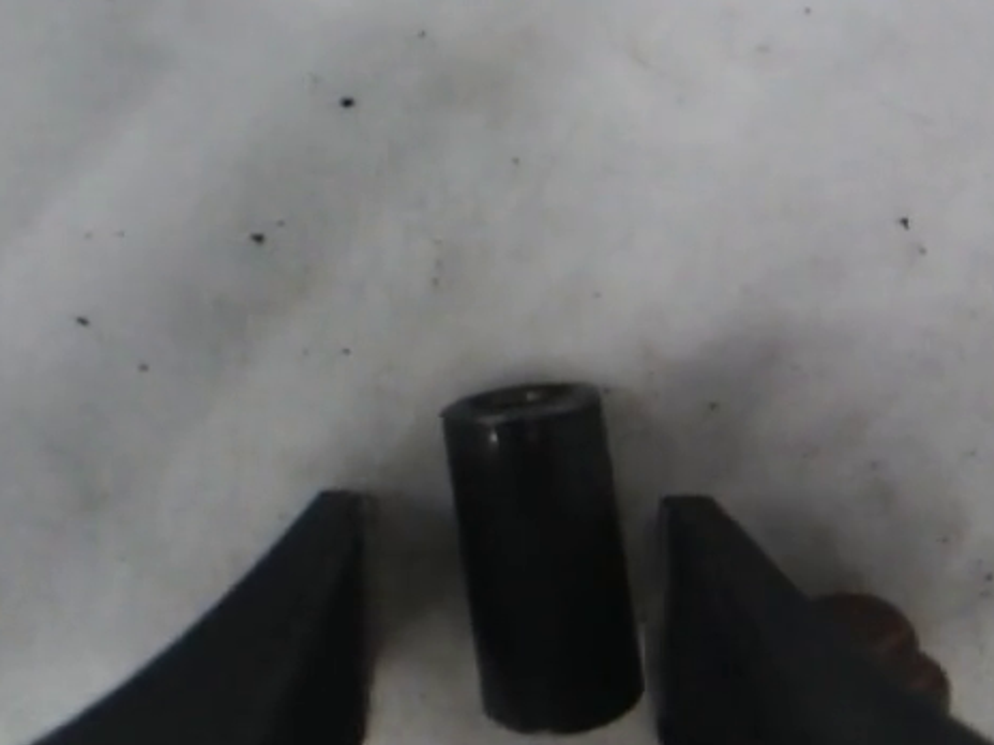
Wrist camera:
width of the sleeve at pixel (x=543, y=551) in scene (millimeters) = 18
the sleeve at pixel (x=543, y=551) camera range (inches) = 5
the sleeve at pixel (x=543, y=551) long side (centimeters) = 4
